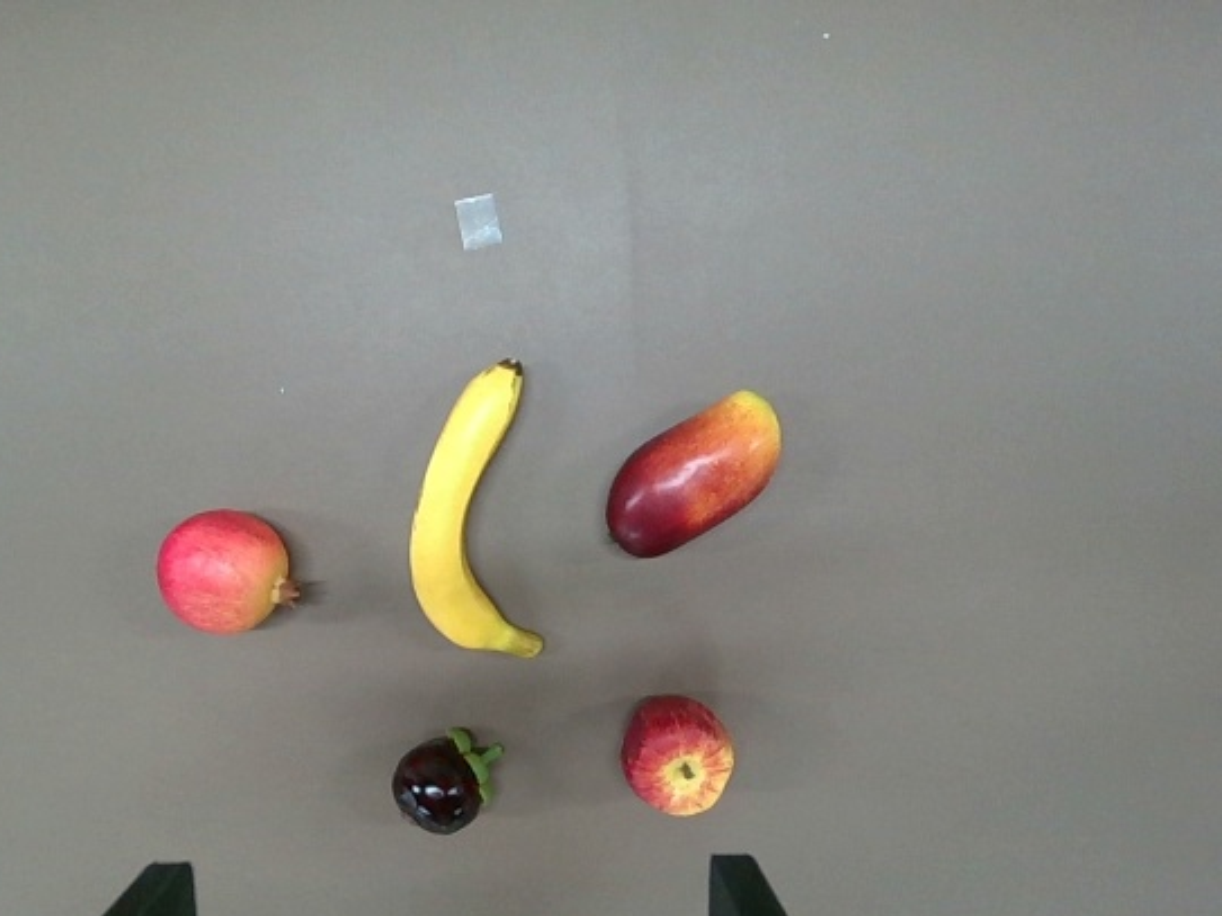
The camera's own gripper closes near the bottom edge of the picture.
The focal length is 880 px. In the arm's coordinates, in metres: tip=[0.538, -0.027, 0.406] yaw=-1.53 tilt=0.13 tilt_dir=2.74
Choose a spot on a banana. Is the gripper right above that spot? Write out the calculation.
Banana: at (453, 602)
Spot straight below the gripper: (533, 514)
Gap right in the image ≈ -0.050 m
Gap up in the image ≈ -0.049 m
Image right, in the arm's axes = (cos(yaw), sin(yaw)) = (cos(-1.53), sin(-1.53)) = (0.041, -0.999)
Image up, in the arm's axes = (-sin(yaw), cos(yaw)) = (0.999, 0.041)
Move = gap right × image right + gap up × image up = -0.050 × (0.041, -0.999) + (-0.049) × (0.999, 0.041) = (-0.051, 0.048) m
New position = tip + move = (0.538, -0.027) + (-0.051, 0.048) = (0.487, 0.021) m
Length of the move = √((-0.051)² + 0.048²) = 0.070 m
Lined up (within 0.02 m)? 0.070 ≥ 0.02, so no
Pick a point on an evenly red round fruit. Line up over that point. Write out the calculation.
Evenly red round fruit: at (223, 579)
Spot straight below the gripper: (533, 514)
Gap right in the image ≈ -0.181 m
Gap up in the image ≈ -0.026 m
Image right, in the arm's axes = (cos(yaw), sin(yaw)) = (cos(-1.53), sin(-1.53)) = (0.041, -0.999)
Image up, in the arm's axes = (-sin(yaw), cos(yaw)) = (0.999, 0.041)
Move = gap right × image right + gap up × image up = -0.181 × (0.041, -0.999) + (-0.026) × (0.999, 0.041) = (-0.033, 0.180) m
New position = tip + move = (0.538, -0.027) + (-0.033, 0.180) = (0.505, 0.153) m
Length of the move = √((-0.033)² + 0.180²) = 0.183 m
Lined up to begin with (within 0.02 m)? 0.183 ≥ 0.02, so no
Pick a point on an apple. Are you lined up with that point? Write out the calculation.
Apple: at (678, 759)
Spot straight below the gripper: (533, 514)
Gap right in the image ≈ 0.088 m
Gap up in the image ≈ -0.142 m
Image right, in the arm's axes = (cos(yaw), sin(yaw)) = (cos(-1.53), sin(-1.53)) = (0.041, -0.999)
Image up, in the arm's axes = (-sin(yaw), cos(yaw)) = (0.999, 0.041)
Move = gap right × image right + gap up × image up = 0.088 × (0.041, -0.999) + (-0.142) × (0.999, 0.041) = (-0.138, -0.094) m
New position = tip + move = (0.538, -0.027) + (-0.138, -0.094) = (0.400, -0.121) m
Length of the move = √((-0.138)² + (-0.094)²) = 0.167 m
Lined up (within 0.02 m)? 0.167 ≥ 0.02, so no
